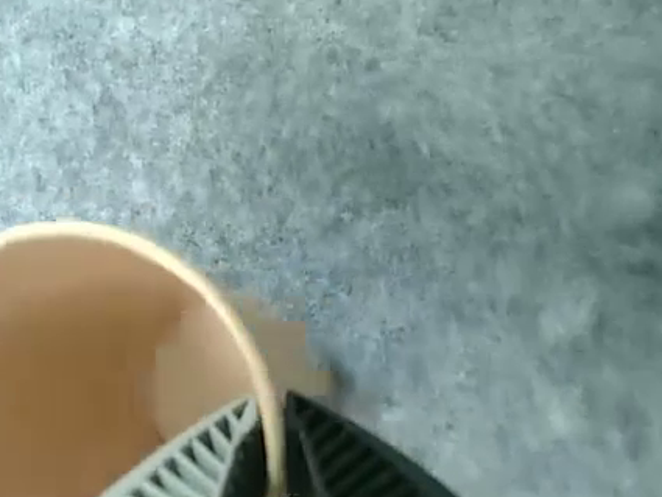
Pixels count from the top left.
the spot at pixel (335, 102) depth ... 21.7cm
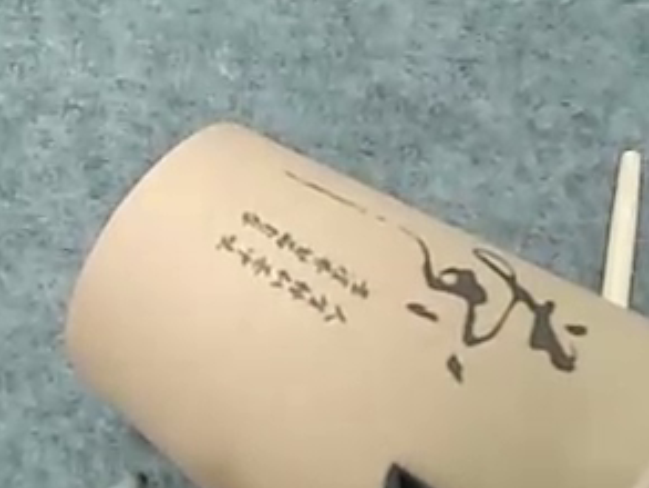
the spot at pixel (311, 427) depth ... 14.0cm
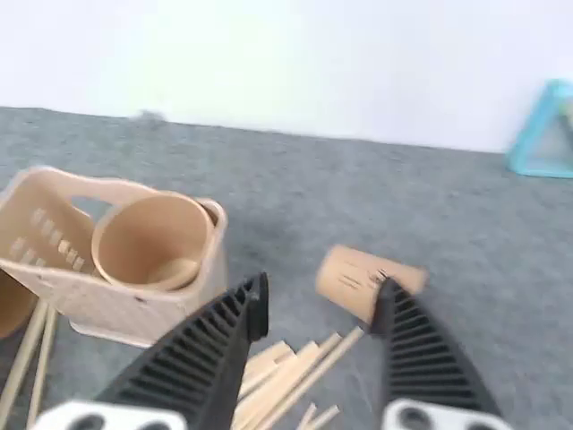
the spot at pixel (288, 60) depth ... 48.4cm
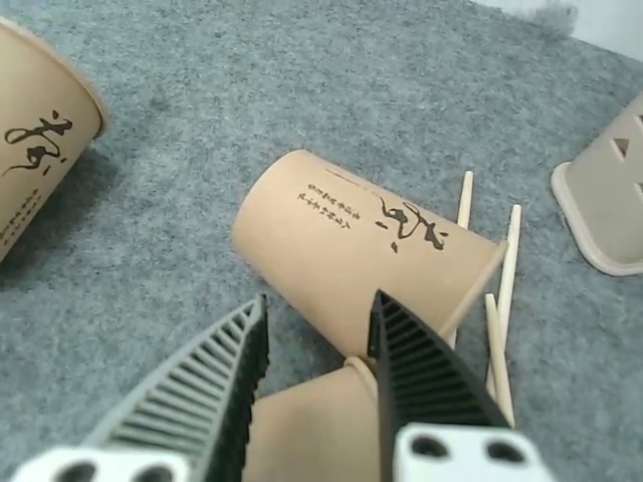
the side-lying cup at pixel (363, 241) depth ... 15.0cm
